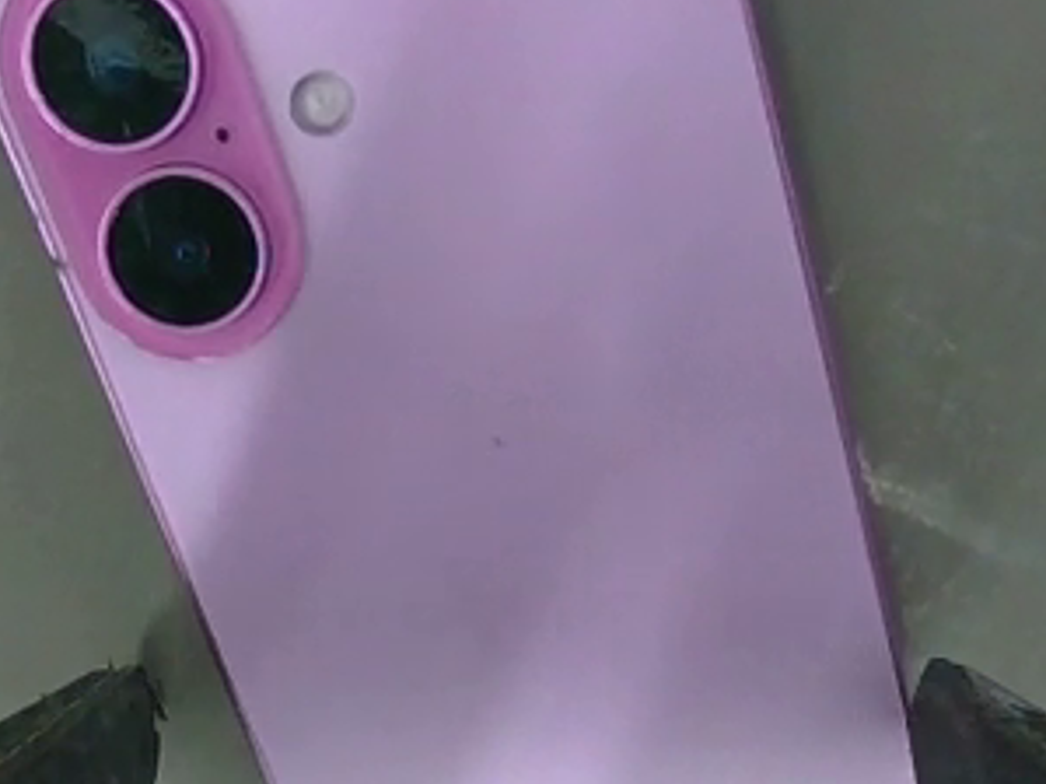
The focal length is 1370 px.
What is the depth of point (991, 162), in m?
0.14
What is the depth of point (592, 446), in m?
0.14
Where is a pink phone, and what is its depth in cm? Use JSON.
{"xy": [386, 113], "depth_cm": 12.8}
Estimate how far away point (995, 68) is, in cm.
13.6
